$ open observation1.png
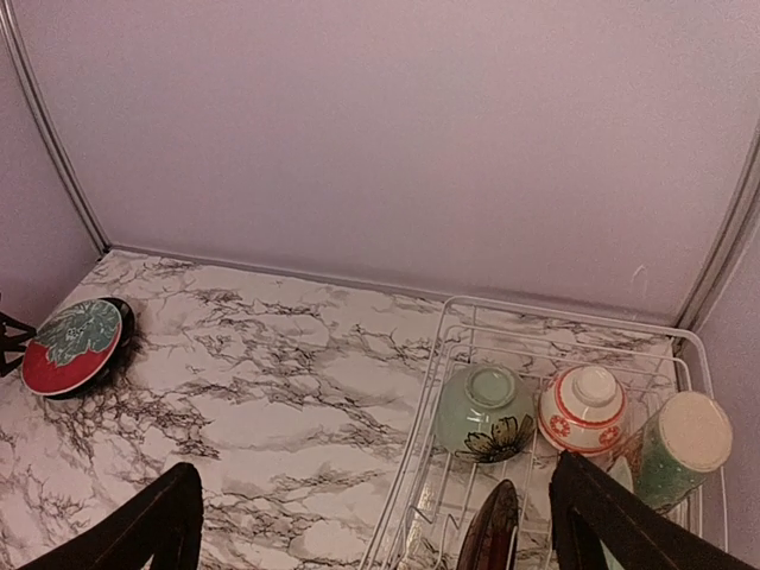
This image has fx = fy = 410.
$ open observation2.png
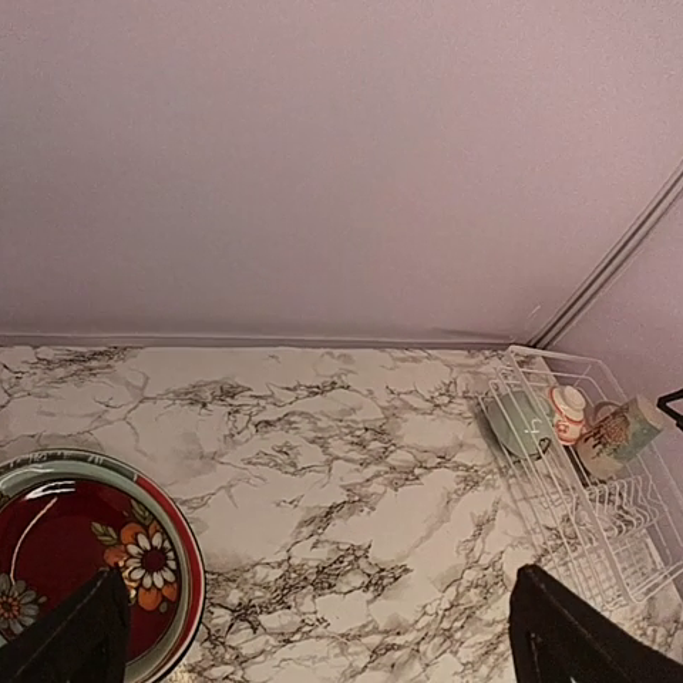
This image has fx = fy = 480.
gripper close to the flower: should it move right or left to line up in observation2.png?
Left.
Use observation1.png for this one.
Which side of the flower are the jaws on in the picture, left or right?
Left.
